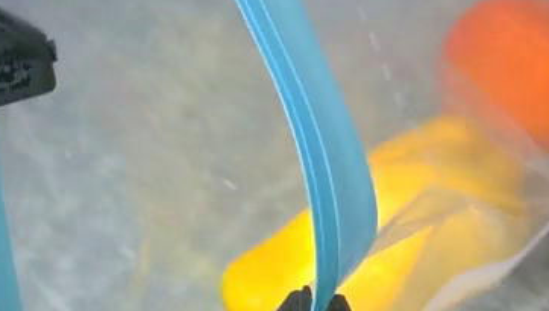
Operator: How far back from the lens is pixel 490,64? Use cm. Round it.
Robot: 33 cm.
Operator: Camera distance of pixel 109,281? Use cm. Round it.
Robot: 54 cm.
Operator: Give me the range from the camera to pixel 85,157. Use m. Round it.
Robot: 0.58 m.
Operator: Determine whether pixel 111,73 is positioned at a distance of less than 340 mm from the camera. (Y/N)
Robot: N.
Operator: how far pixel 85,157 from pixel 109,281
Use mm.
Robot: 112 mm.
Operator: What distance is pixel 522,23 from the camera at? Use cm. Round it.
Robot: 33 cm.
